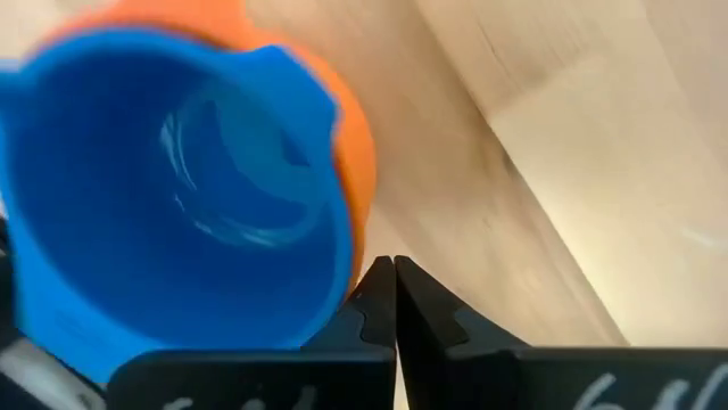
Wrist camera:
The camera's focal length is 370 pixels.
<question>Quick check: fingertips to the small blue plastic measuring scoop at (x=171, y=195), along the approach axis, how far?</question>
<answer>Roughly 3 cm.</answer>
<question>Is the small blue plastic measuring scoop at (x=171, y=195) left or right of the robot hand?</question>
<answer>Left.</answer>
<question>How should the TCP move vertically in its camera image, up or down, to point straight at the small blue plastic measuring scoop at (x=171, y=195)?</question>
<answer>Up.</answer>
